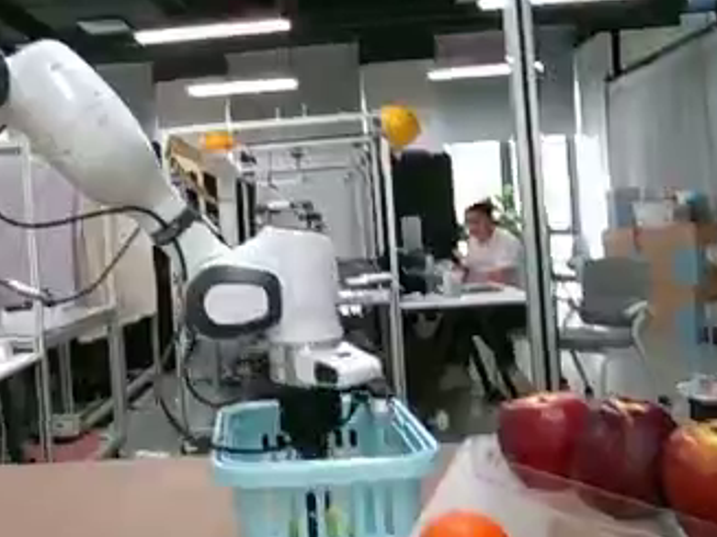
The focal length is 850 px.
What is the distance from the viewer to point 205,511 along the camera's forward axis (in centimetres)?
126.1

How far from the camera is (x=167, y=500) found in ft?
4.309

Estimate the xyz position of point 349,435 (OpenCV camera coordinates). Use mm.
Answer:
(-14, 214, 1110)

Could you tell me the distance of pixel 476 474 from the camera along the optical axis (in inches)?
29.26

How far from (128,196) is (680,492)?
63.5 centimetres

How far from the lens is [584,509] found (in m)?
0.646

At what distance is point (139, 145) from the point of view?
0.933 metres

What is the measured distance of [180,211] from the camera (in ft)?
3.228

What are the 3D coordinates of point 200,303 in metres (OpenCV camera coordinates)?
(-0.175, 0.039, 0.926)

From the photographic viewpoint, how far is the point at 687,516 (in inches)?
22.45

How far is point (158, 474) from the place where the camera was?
57.52 inches

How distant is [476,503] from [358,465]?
0.134 m

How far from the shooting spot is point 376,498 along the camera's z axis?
2.760 feet

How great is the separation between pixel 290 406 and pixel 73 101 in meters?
0.420

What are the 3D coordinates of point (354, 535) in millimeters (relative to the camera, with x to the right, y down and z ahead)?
(-6, 262, 844)

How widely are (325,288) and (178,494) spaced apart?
1.870 ft
